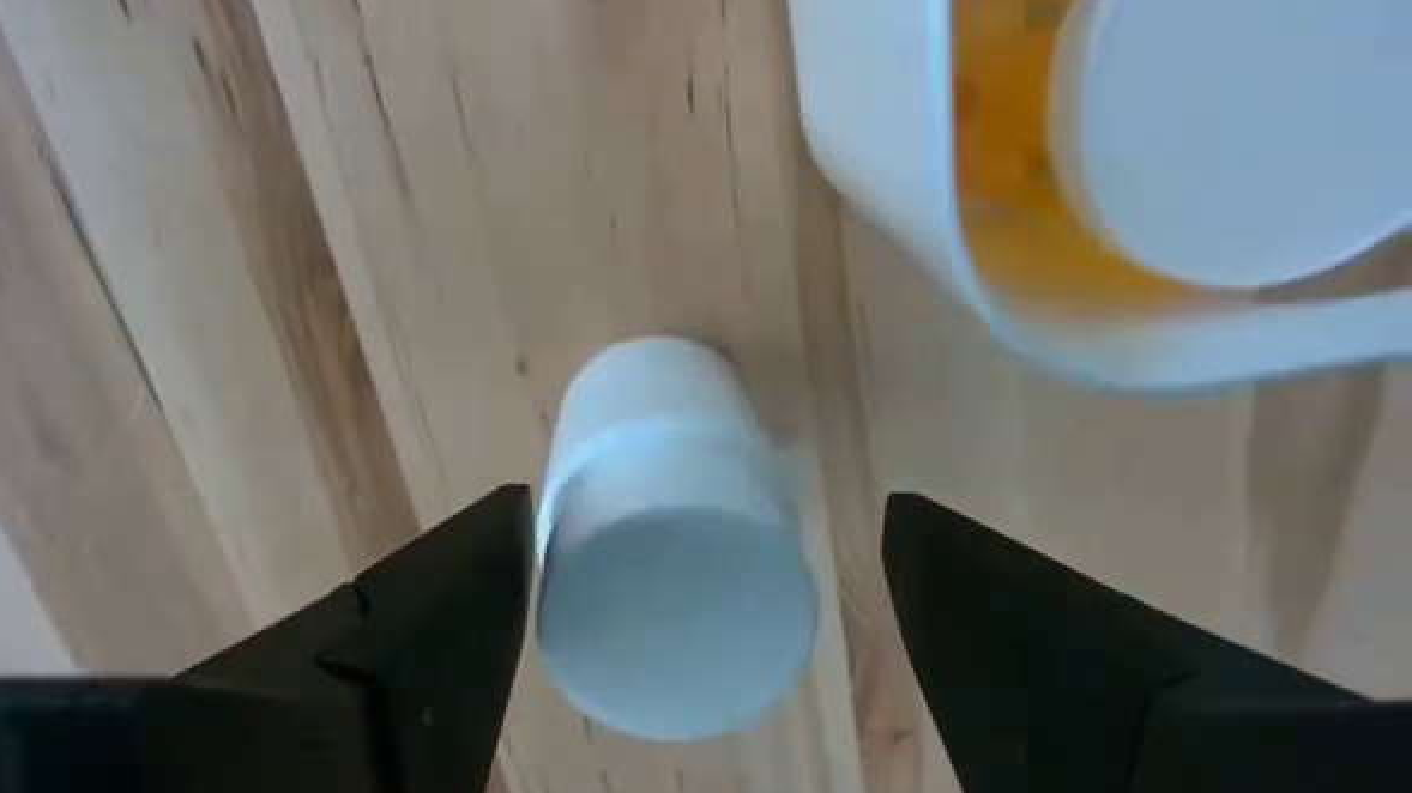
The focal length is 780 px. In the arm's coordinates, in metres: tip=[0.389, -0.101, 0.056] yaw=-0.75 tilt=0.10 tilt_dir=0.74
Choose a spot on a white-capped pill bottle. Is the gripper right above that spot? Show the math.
White-capped pill bottle: at (670, 547)
Where the gripper would land: (722, 532)
Gap right in the picture ≈ -0.008 m
Gap up in the picture ≈ 0.005 m
Picture right, in the arm's axes = (cos(yaw), sin(yaw)) = (cos(-0.75), sin(-0.75)) = (0.732, -0.682)
Picture up, in the arm's axes = (-sin(yaw), cos(yaw)) = (0.682, 0.732)
Move = gap right * picture right + gap up * picture up = -0.008 * (0.732, -0.682) + 0.005 * (0.682, 0.732) = (-0.002, 0.009) m
New position = tip + move = (0.389, -0.101) + (-0.002, 0.009) = (0.387, -0.092) m
Length of the move = sqrt((-0.002)^2 + 0.009^2) = 0.009 m
Lined up (within 0.02 m)? 0.009 < 0.02, so yes
